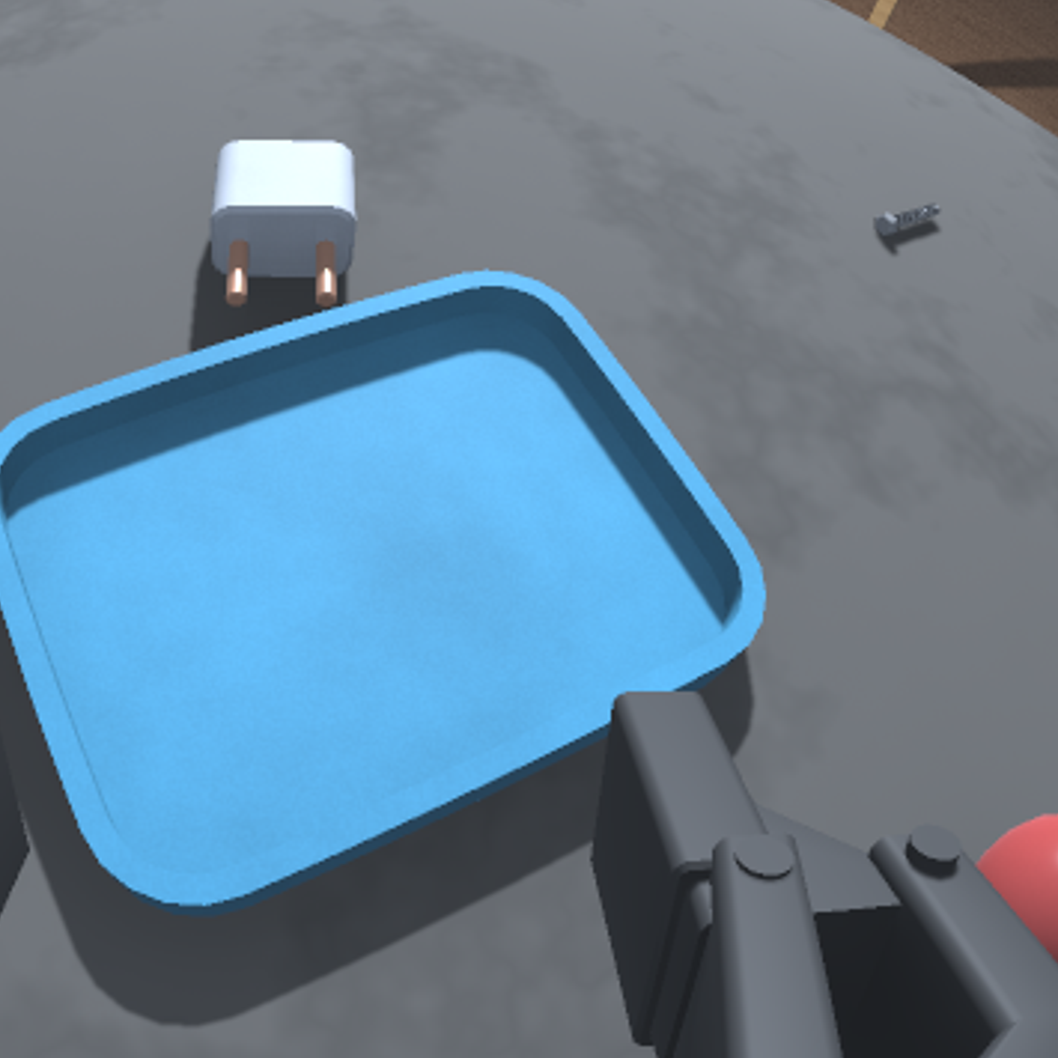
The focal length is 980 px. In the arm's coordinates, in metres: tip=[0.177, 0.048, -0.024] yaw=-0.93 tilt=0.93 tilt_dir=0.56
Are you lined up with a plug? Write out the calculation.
Plug: pixel (284, 213)
Spot straight below the gripper: (296, 893)
Error right in the image ≈ -0.010 m
Error up in the image ≈ 0.135 m
Image right, in the arm's axes = (cos(yaw), sin(yaw)) = (cos(-0.93), sin(-0.93)) = (0.598, -0.802)
Image up, in the arm's axes = (-sin(yaw), cos(yaw)) = (0.802, 0.598)
Move = error right * image right + error up * image up = -0.010 * (0.598, -0.802) + 0.135 * (0.802, 0.598) = (0.102, 0.089) m
Target = tip + move = (0.177, 0.048) + (0.102, 0.089) = (0.279, 0.137) m
Length of the move = sqrt(0.102^2 + 0.089^2) = 0.135 m
Lined up (within 0.02 m)? 0.135 >= 0.02, so no
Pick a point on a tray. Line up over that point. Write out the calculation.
Tray: pixel (347, 579)
Spot straight below the gripper: (296, 893)
Error right in the image ≈ 0.007 m
Error up in the image ≈ 0.056 m
Image right, in the arm's axes = (cos(yaw), sin(yaw)) = (cos(-0.93), sin(-0.93)) = (0.598, -0.802)
Image up, in the arm's axes = (-sin(yaw), cos(yaw)) = (0.802, 0.598)
Move = error right * image right + error up * image up = 0.007 * (0.598, -0.802) + 0.056 * (0.802, 0.598) = (0.049, 0.028) m
Target = tip + move = (0.177, 0.048) + (0.049, 0.028) = (0.226, 0.076) m
Length of the move = sqrt(0.049^2 + 0.028^2) = 0.056 m
Lined up before the move (within 0.02 m)? 0.056 >= 0.02, so no
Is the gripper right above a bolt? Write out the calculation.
Bolt: pixel (904, 219)
Spot straight below the gripper: (296, 893)
Error right in the image ≈ 0.168 m
Error up in the image ≈ 0.190 m
Image right, in the arm's axes = (cos(yaw), sin(yaw)) = (cos(-0.93), sin(-0.93)) = (0.598, -0.802)
Image up, in the arm's axes = (-sin(yaw), cos(yaw)) = (0.802, 0.598)
Move = error right * image right + error up * image up = 0.168 * (0.598, -0.802) + 0.190 * (0.802, 0.598) = (0.253, -0.021) m
Target = tip + move = (0.177, 0.048) + (0.253, -0.021) = (0.430, 0.027) m
Length of the move = sqrt(0.253^2 + (-0.021)^2) = 0.254 m
Lined up (within 0.02 m)? 0.254 >= 0.02, so no
